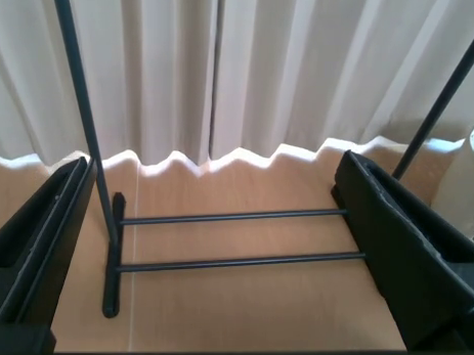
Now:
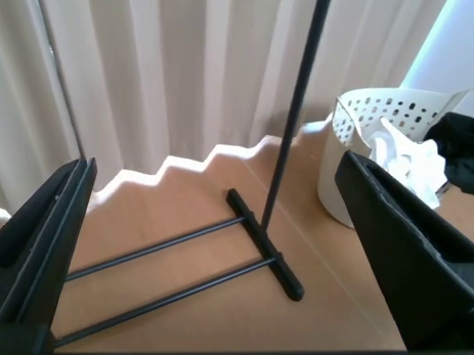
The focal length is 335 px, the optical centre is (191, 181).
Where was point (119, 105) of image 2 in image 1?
[256, 81]
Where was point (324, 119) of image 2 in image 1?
[451, 140]
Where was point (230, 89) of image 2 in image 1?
[362, 87]
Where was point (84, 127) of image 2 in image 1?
[223, 93]
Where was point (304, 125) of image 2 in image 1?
[429, 140]
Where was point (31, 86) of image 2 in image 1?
[193, 47]
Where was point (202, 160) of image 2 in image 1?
[315, 150]
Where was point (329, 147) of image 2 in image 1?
[456, 162]
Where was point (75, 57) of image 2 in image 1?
[235, 29]
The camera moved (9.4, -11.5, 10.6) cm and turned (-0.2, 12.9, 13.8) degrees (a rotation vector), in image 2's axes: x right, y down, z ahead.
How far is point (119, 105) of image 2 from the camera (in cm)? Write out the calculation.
Match in image 1: (256, 81)
Lens distortion: small
Corrected for the turn = (256, 81) rotated by (0.2, -12.9, -13.8) degrees = (155, 77)
Shift in x = 155 - 119 = 36 px
Pixels from centre = 155 - 191 = -36 px
Depth = (focal length · move right - pixels from centre · move ahead) / shift = (335 · 9.4 - (-36) · 10.6) / 36 = (3149 - (-381.6)) / 36 = 3530.6 / 36 = 98.1 cm
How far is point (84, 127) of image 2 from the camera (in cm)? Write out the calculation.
Match in image 1: (223, 93)
Lens distortion: small
Corrected for the turn = (223, 93) rotated by (0.2, -12.9, -13.8) degrees = (126, 95)
Shift in x = 126 - 84 = 42 px
Pixels from centre = 126 - 191 = -65 px
Depth = (focal length · move right - pixels from centre · move ahead) / shift = (335 · 9.4 - (-65) · 10.6) / 42 = (3149 - (-689)) / 42 = 3838 / 42 = 91.4 cm
